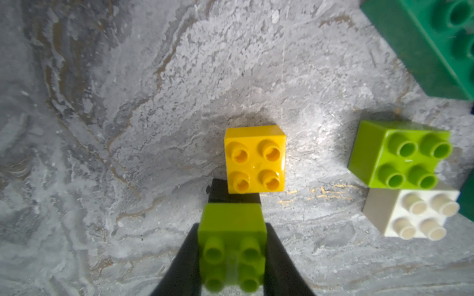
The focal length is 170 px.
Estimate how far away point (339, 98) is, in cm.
9.6
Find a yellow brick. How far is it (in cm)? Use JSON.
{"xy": [255, 146], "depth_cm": 8.5}
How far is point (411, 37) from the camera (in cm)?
7.4
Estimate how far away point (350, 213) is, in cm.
12.1
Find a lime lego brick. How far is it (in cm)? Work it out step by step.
Location: (232, 228)
Edges: (199, 247), (266, 247)
Span in pixels = 266 - 199 = 67 px
True span ≈ 3.0 cm
Distance = focal length * true span / span in pixels = 170 * 3.0 / 67 = 7.6 cm
